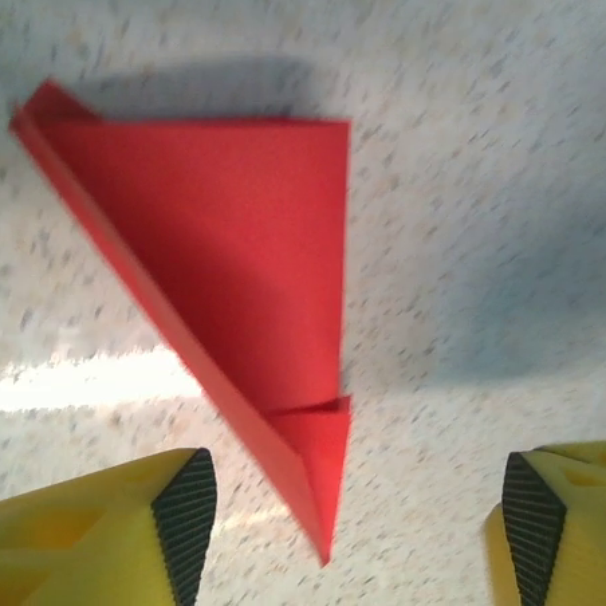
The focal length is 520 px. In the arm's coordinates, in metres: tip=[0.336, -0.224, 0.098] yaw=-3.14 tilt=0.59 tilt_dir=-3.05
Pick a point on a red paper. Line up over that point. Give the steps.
Red paper: at (215, 217)
Spot straight below the gripper: (213, 311)
Error right in the image: about 0.003 m
Error up in the image: about 0.028 m
Image right, in the arm's axes = (cos(yaw), sin(yaw)) = (cos(-3.14), sin(-3.14)) = (-1.000, -0.002)
Image up, in the arm's axes = (-sin(yaw), cos(yaw)) = (0.002, -1.000)
Move = error right * image right + error up * image up = 0.003 * (-1.000, -0.002) + 0.028 * (0.002, -1.000) = (-0.003, -0.028) m
Target = tip + move = (0.336, -0.224) + (-0.003, -0.028) = (0.333, -0.252) m
Distance to move = sqrt((-0.003)^2 + (-0.028)^2) = 0.028 m
Lined up to begin with (within 0.02 m)? 0.028 >= 0.02, so no
